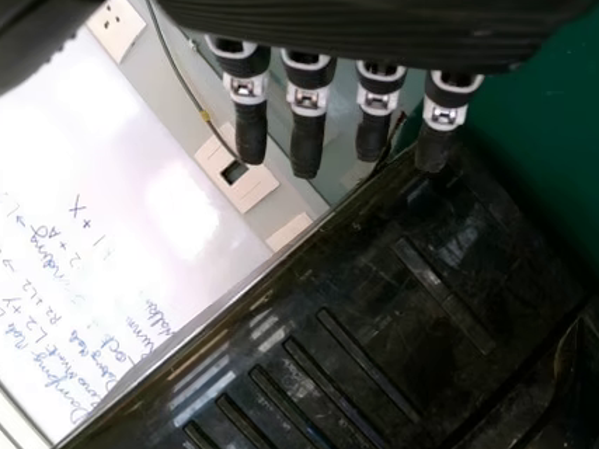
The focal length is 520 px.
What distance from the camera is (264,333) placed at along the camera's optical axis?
208 millimetres

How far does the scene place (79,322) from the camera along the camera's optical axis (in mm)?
703

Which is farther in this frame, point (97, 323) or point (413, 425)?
point (97, 323)

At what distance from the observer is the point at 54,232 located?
0.717m

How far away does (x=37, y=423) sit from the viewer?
0.668m

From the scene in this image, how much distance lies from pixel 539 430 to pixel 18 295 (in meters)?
0.697

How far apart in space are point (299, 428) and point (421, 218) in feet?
0.325

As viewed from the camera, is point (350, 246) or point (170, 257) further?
point (170, 257)

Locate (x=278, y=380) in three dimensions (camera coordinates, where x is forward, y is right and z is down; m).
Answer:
(0.204, -0.009, 0.062)

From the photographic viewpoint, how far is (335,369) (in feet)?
0.674

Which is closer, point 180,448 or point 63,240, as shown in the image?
point 180,448

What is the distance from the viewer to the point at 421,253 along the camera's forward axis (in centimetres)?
21.1

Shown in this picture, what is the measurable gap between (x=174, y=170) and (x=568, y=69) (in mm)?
661

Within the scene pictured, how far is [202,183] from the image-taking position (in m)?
0.759

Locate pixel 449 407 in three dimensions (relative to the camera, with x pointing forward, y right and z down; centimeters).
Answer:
(20.5, 6.1, 7.7)

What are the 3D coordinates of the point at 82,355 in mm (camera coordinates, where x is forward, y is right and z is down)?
(694, -304, 184)

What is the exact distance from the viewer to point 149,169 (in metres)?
0.751

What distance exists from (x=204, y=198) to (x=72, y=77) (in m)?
0.274

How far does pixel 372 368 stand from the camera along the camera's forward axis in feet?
0.675

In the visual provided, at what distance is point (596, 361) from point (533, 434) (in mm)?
46

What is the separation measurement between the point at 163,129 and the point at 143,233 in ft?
0.506
